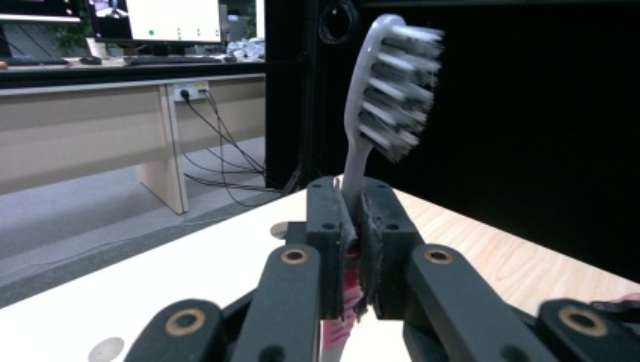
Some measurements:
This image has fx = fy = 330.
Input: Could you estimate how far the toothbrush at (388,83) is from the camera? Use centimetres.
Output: 8.3
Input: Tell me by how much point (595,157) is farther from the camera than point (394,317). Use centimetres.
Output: 76.9
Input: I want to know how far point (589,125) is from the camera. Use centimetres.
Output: 85.1
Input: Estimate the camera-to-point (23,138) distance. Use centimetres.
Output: 117.6
